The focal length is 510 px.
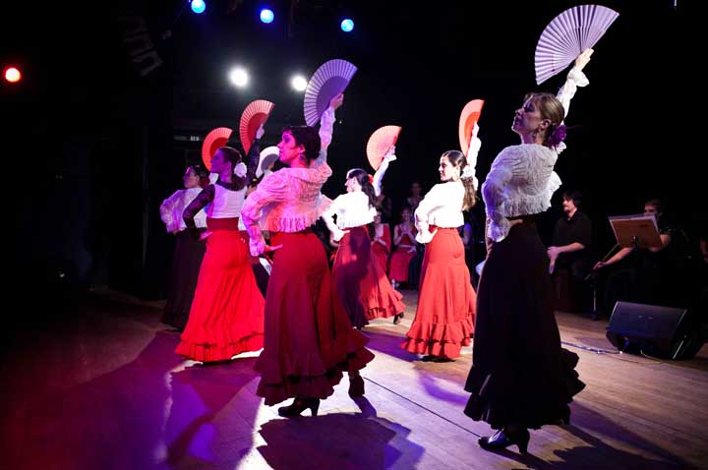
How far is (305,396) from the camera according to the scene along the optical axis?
2.84m

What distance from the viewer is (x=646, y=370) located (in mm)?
4082

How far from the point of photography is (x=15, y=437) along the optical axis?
2.74 meters

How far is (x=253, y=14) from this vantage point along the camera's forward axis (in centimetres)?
827

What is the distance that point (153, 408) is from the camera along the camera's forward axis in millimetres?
3195

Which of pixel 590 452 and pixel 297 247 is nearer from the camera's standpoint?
pixel 590 452

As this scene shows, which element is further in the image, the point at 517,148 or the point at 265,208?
the point at 265,208

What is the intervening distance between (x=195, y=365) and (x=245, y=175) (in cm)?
166

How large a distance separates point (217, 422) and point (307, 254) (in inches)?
43.2

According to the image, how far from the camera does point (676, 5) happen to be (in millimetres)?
5309

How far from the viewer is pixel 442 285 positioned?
416 centimetres

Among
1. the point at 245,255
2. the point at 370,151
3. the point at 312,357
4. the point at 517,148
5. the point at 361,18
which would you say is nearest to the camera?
the point at 517,148

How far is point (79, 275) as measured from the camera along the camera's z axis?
9.76 metres

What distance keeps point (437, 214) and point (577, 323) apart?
3.29 m

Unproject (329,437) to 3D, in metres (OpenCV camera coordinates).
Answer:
(-0.13, 1.07, 2.68)

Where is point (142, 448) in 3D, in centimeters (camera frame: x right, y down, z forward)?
(-107, 108, 257)

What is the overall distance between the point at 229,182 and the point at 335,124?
229 inches

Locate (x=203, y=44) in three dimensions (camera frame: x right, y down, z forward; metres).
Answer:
(-2.50, -3.16, 8.41)

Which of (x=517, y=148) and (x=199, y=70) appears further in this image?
(x=199, y=70)

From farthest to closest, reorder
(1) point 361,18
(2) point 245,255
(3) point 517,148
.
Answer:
(1) point 361,18, (2) point 245,255, (3) point 517,148

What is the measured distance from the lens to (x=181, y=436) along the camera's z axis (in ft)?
8.94

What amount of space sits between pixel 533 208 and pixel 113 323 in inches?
222

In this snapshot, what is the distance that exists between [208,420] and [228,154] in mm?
2138
